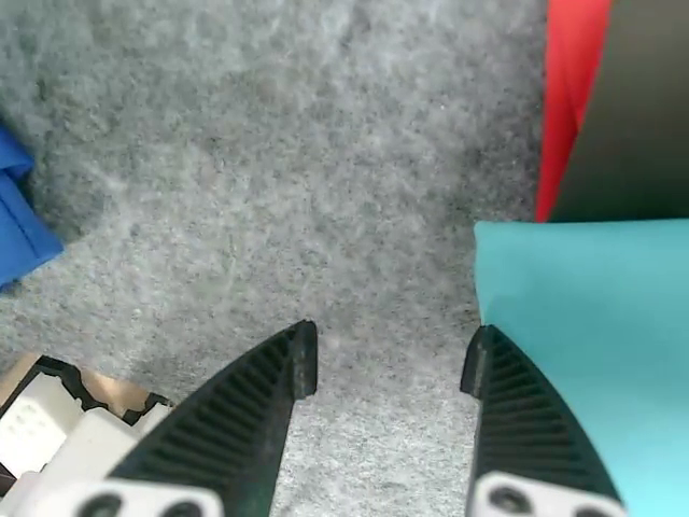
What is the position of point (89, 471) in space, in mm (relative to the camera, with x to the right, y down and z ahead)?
(-110, 88, 202)

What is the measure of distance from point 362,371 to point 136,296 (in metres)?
0.095

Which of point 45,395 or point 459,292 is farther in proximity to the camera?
point 45,395

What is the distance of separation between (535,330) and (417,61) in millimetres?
79

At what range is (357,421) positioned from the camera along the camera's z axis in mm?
214

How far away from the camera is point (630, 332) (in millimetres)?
110

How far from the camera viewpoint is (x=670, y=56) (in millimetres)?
97

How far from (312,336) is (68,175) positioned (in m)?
0.108

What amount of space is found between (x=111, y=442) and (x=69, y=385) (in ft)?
0.125

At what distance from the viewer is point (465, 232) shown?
0.159 meters

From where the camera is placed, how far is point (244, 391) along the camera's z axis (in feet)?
0.335

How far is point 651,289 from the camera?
10.5 centimetres

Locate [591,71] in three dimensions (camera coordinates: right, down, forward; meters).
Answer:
(0.056, -0.044, 0.115)

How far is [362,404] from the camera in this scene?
0.682 feet

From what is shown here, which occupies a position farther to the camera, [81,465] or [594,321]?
[81,465]

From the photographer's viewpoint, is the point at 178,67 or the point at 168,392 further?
the point at 168,392

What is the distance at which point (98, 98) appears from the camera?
153 millimetres
